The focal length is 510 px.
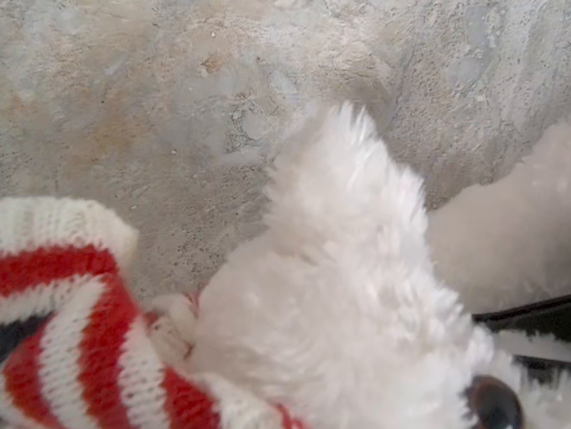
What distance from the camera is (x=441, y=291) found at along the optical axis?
112mm

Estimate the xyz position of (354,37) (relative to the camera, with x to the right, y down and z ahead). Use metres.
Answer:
(0.034, -0.081, 0.249)

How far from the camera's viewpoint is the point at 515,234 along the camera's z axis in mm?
172

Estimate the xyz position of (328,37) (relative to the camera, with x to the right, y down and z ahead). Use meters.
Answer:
(0.021, -0.080, 0.245)

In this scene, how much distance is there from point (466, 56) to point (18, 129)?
21.6 cm

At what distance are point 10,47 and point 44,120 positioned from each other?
3.0 cm

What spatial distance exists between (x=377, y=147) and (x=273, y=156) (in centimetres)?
11.6

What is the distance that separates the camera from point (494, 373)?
0.366 ft

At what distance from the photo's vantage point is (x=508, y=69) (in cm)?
27.3

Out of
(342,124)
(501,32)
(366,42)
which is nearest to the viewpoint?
(342,124)

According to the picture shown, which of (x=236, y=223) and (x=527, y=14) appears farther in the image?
(x=527, y=14)

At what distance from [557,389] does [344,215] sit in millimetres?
64

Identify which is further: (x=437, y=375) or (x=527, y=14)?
(x=527, y=14)

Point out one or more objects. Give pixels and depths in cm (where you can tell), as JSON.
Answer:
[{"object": "teddy bear", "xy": [388, 357], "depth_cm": 10.4}, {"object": "sweater", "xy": [104, 357]}]

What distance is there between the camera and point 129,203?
0.730ft

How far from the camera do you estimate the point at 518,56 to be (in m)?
0.28

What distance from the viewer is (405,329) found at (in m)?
0.11

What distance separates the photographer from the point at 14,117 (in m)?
0.21
